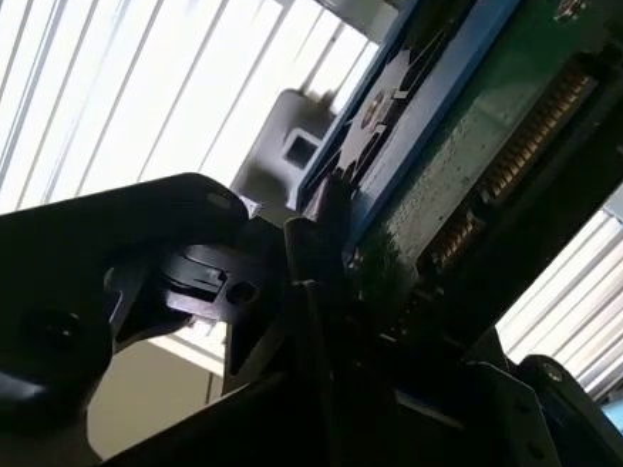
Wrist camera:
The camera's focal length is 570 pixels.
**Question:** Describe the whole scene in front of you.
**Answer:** Dark gripper parts fill the lower part of the view, mostly in shadow. Beyond them, a green circuit board with a long slot-like connector and a blue strip runs diagonally across the upper right. Behind everything is a bright, pale surface with parallel ridges.

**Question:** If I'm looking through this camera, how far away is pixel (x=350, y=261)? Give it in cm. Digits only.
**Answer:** 12.8

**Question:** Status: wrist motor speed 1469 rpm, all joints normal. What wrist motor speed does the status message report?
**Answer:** 1469 rpm

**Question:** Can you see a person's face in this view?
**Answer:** No, there isn't one.

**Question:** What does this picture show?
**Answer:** It shows a dark gripper close to a green circuit board, with a bright ridged surface in the background.

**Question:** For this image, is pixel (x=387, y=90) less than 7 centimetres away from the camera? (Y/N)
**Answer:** N

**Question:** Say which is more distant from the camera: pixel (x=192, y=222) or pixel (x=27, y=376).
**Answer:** pixel (x=192, y=222)

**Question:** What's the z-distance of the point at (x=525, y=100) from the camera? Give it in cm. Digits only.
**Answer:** 9.1

